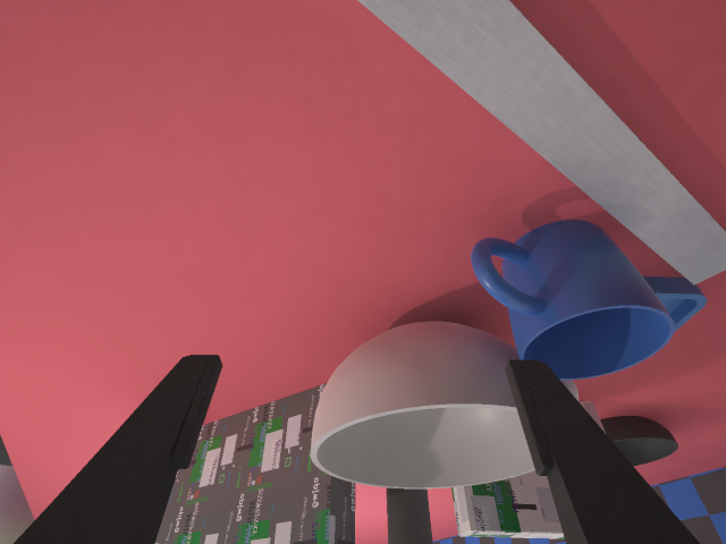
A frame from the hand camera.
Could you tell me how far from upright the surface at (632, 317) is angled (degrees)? 4
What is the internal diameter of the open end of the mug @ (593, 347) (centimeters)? 7.1
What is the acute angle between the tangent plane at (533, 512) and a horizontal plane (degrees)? 90
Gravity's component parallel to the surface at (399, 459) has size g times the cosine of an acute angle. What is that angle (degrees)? 7
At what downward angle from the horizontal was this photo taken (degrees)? 41
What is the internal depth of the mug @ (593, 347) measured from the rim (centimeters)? 6.3
